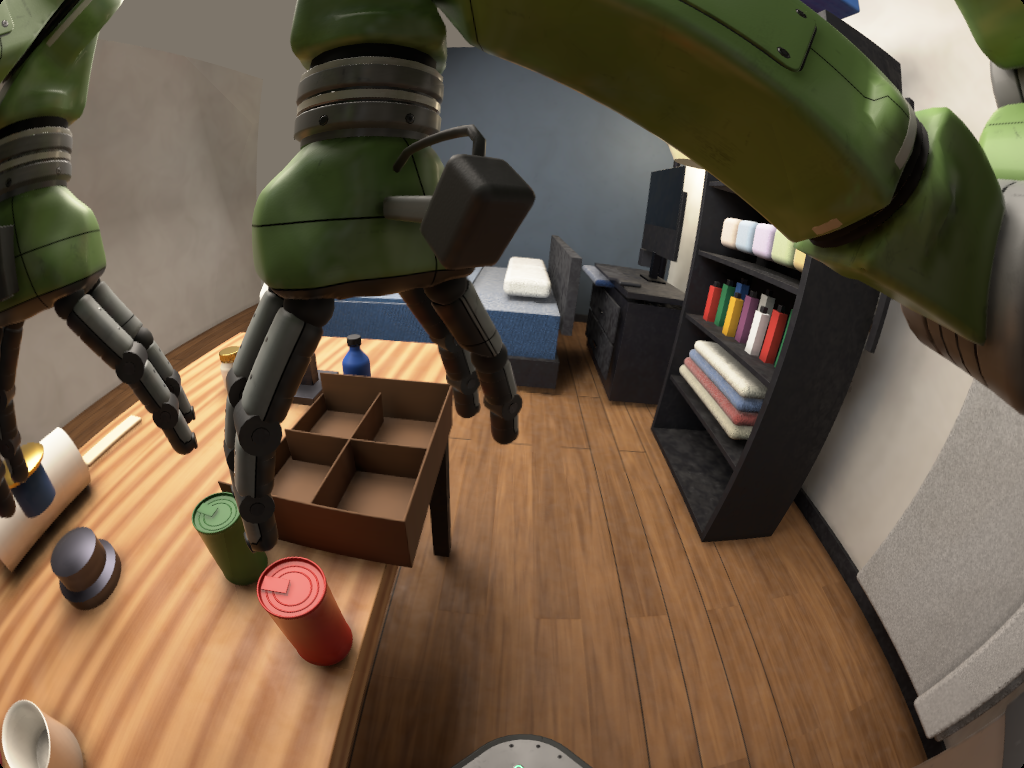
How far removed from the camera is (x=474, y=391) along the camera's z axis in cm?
24.2

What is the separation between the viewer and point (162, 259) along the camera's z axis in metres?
2.193

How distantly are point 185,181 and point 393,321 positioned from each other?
263.8 centimetres

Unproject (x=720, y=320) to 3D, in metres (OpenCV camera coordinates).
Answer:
(0.965, -0.294, 1.585)

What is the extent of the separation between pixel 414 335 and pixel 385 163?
2.203 metres

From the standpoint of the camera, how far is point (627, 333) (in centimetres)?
209.5

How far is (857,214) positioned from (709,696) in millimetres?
1274

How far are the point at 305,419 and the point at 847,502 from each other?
1.962 meters

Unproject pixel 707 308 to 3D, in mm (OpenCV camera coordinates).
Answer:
(935, -361, 1654)

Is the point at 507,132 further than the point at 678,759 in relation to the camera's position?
Yes

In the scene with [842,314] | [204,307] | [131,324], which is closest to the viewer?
[131,324]

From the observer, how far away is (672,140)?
4.08 inches

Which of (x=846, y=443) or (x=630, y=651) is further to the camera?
(x=846, y=443)

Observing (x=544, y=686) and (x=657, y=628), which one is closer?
(x=544, y=686)

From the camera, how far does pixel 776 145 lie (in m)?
0.074

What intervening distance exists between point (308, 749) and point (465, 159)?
1.317 feet

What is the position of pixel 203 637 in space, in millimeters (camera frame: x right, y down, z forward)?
(-316, 259, 241)

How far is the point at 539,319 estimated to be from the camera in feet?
7.120

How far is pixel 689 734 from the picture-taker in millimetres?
655

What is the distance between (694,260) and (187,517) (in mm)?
1974

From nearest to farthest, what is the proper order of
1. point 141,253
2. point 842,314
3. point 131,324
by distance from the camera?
1. point 131,324
2. point 842,314
3. point 141,253

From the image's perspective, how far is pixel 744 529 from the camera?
51.31 inches

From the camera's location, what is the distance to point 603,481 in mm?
1663
